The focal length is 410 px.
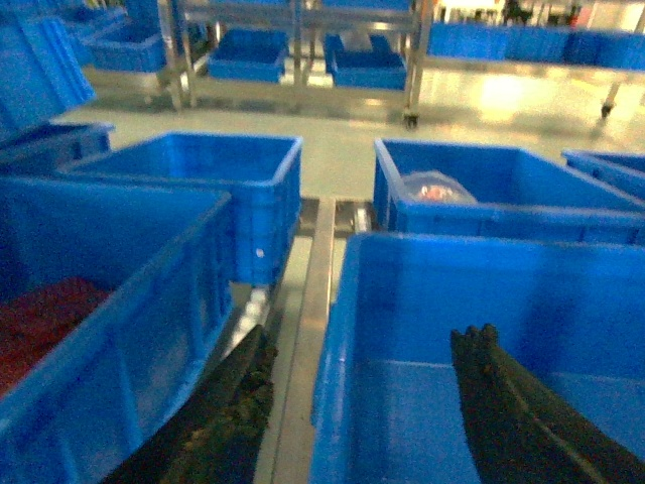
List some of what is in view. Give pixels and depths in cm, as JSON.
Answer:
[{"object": "plastic bag", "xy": [433, 188], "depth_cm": 72.5}]

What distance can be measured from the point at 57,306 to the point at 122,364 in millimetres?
328

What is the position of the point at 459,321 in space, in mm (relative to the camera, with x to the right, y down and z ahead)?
(140, 78, 445)

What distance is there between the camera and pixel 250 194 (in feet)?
1.839

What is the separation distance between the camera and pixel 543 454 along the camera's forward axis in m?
0.066

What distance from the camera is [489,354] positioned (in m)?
0.085

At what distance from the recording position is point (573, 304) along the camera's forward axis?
0.432m

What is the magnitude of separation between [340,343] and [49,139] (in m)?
0.757

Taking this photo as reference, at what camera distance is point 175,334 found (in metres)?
0.391

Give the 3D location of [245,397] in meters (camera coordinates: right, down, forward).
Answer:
(-0.016, 0.028, 0.077)

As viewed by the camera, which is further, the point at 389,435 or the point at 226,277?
the point at 226,277

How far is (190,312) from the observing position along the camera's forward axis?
1.406ft

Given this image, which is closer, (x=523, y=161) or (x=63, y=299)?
(x=63, y=299)

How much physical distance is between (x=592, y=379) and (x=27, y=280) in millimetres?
732

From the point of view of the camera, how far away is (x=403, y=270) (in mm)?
424

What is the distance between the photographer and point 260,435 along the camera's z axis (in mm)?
84

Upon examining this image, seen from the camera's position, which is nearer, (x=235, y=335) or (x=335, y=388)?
(x=335, y=388)

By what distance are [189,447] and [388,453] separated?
0.343 m
